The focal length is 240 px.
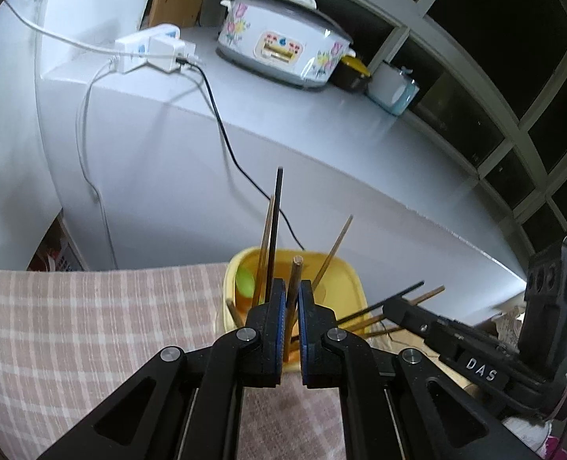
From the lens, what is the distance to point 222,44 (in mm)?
354

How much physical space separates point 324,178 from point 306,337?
0.242m

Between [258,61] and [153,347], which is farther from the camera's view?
[258,61]

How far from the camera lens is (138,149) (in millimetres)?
276

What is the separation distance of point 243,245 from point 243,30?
387mm

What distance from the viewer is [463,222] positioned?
416 millimetres

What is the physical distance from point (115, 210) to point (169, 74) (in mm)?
258

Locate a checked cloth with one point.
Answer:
(92, 331)

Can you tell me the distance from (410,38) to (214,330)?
1.111m

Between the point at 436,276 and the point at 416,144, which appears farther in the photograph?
the point at 416,144

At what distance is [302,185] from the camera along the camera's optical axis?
30.3 cm

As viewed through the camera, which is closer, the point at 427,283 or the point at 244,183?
the point at 244,183

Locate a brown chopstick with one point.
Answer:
[295,276]

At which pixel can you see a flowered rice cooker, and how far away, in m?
(285,51), 0.330 m

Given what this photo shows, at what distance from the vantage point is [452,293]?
532mm

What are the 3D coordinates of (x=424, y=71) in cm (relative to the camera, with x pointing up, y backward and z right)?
(67.1, -73.9, 59.3)

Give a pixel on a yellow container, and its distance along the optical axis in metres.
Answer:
(354,292), 0.253 metres

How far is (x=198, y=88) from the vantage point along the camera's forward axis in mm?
272

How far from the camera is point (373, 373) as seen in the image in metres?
0.056

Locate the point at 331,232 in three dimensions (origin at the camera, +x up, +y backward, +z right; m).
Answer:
(-0.004, -0.367, 0.073)

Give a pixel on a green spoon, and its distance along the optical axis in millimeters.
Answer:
[246, 282], 232 millimeters

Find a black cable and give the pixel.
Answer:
(225, 134)

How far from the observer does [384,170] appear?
35.3 centimetres
